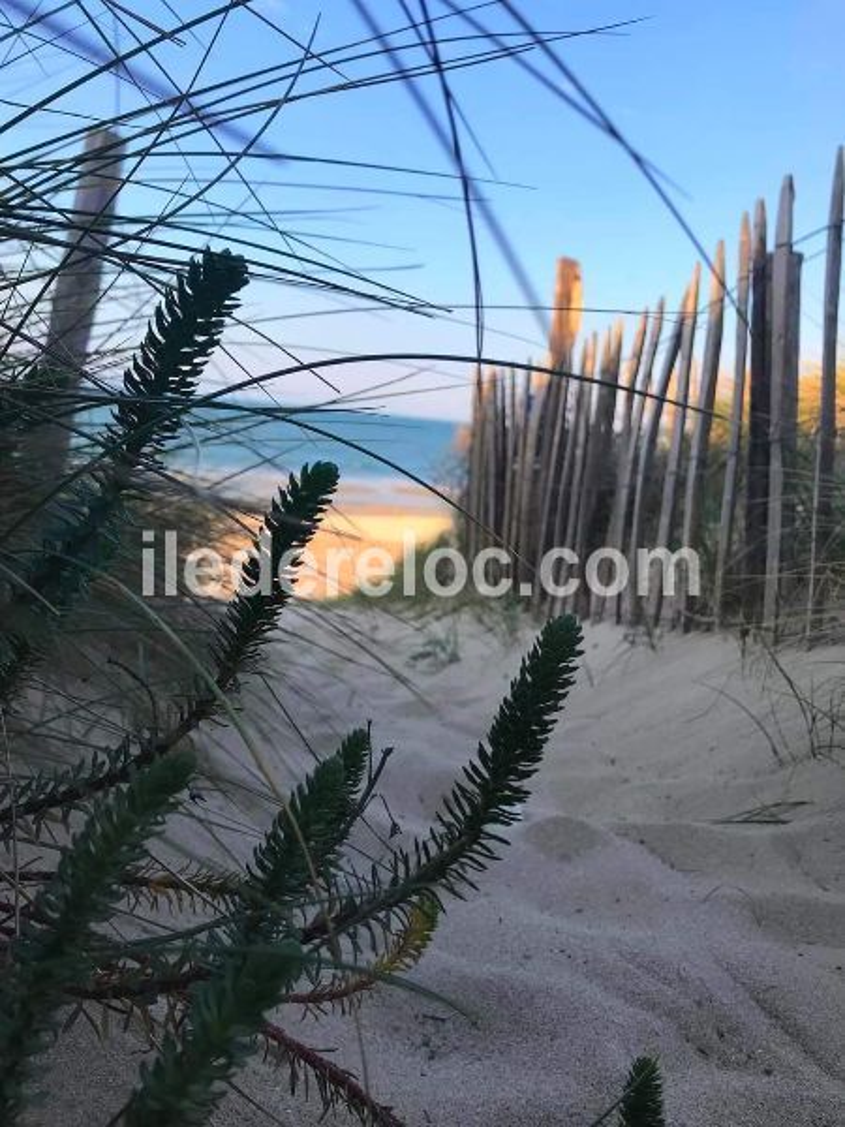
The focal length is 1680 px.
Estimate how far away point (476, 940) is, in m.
2.145
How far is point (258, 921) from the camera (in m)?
1.331
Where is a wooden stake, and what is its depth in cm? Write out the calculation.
Position in the image: (825, 408)
Endpoints: (810, 633), (840, 149)
Span in the image = √((840 - 810)² + (633 - 149)²) = 485 px
Actual span ≈ 105.0 cm
Depth = focal length · actual span / span in the image = 1680 · 105.0 / 485 = 363.7 cm
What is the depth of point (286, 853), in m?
1.328
